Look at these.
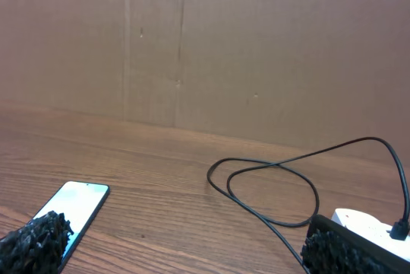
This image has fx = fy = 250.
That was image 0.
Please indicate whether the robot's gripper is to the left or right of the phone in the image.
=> right
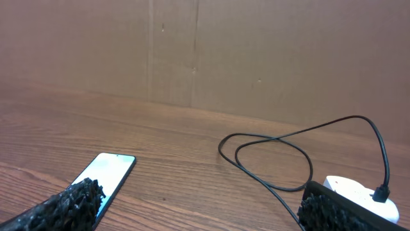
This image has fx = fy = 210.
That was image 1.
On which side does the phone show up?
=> left
